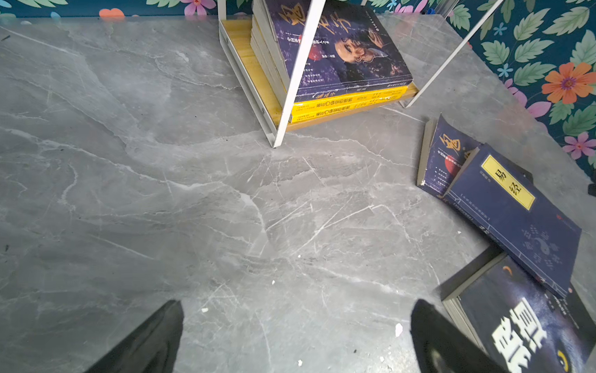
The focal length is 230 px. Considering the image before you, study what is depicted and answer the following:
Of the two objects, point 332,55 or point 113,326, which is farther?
point 332,55

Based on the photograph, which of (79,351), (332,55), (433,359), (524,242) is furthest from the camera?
(524,242)

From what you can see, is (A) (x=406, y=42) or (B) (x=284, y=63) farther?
(A) (x=406, y=42)

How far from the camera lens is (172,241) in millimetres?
244

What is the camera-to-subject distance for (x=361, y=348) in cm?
25.2

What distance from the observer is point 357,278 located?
28.2 cm

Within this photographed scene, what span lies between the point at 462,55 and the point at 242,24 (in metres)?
0.59

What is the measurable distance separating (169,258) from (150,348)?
0.604 ft

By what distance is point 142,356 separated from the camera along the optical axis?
70 millimetres

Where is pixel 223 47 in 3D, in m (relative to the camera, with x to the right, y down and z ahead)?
(-0.119, -0.208, 0.368)

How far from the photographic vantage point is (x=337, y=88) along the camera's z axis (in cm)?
29.2

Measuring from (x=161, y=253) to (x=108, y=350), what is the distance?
79mm

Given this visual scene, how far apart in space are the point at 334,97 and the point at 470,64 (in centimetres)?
52.9

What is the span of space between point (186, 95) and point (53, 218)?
0.19m

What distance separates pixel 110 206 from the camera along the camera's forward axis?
9.48 inches

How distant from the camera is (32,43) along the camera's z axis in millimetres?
291

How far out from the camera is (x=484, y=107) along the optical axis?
527 mm

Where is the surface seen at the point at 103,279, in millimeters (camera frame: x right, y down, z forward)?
(-178, 79, 216)

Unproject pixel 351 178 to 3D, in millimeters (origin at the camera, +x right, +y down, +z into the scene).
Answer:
(78, -11, 340)

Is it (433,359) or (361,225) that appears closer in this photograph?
(433,359)

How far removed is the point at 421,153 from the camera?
0.40 metres

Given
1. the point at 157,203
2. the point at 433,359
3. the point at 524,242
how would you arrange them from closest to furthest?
the point at 433,359, the point at 157,203, the point at 524,242

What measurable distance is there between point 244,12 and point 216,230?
41.4cm
